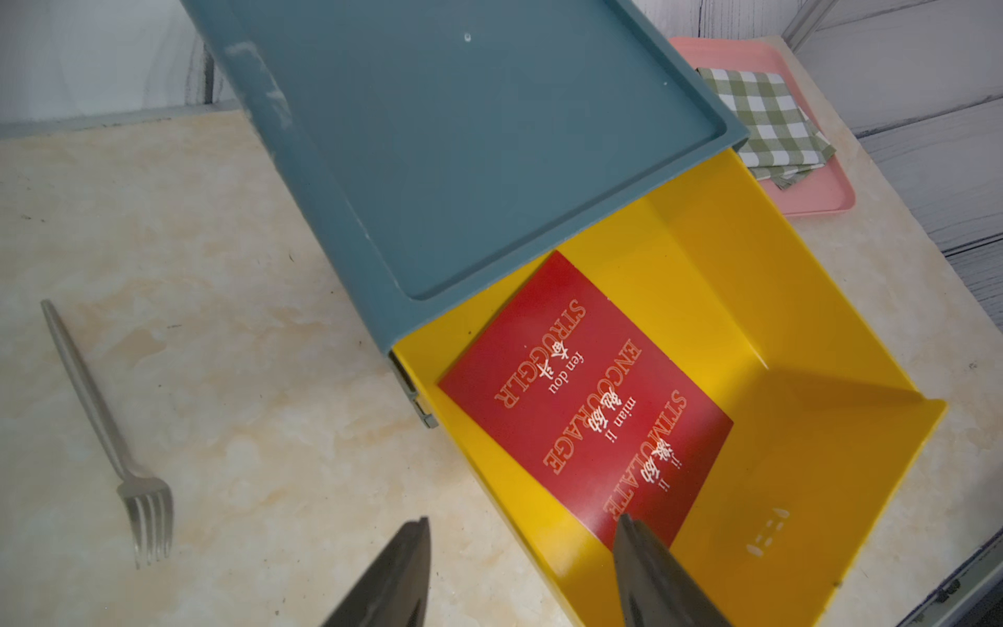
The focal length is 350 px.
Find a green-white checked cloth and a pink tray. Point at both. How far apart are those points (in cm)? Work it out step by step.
Green-white checked cloth: at (789, 149), depth ~ 49.2 cm
Pink tray: at (823, 194), depth ~ 49.7 cm
Offset in the image plane ~ 7.8 cm
Depth offset = 49.7 - 49.2 = 0.5 cm
Total distance = sqrt(offset in the image plane**2 + depth offset**2) = sqrt(7.8**2 + 0.5**2) = 7.8 cm
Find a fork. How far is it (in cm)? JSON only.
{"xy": [144, 492], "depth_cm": 26.0}
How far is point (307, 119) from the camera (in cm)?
12.6
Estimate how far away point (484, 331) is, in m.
0.174
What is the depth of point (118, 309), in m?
0.298
